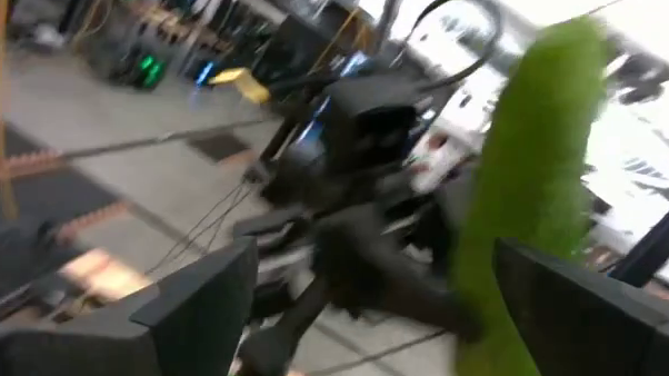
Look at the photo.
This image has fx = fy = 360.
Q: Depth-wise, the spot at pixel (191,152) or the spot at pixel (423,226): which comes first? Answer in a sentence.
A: The closer one is the spot at pixel (423,226).
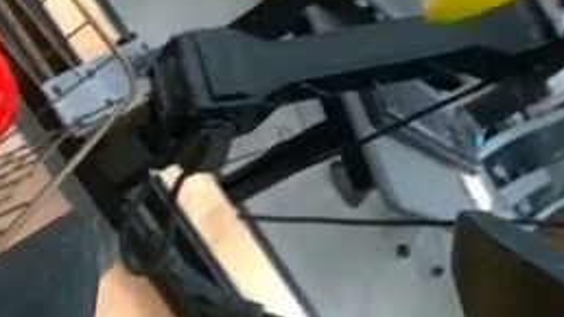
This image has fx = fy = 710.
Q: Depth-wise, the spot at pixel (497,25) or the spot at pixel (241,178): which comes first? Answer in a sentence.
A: The closer one is the spot at pixel (497,25).
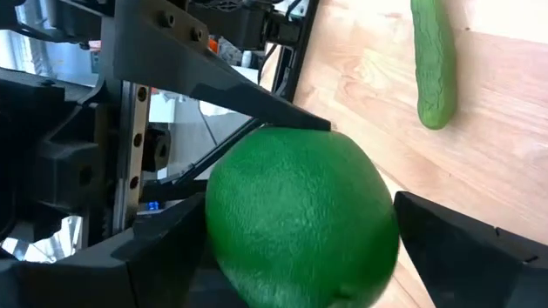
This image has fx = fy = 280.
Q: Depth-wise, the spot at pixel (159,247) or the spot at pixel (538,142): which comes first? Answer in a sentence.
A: The closer one is the spot at pixel (159,247).
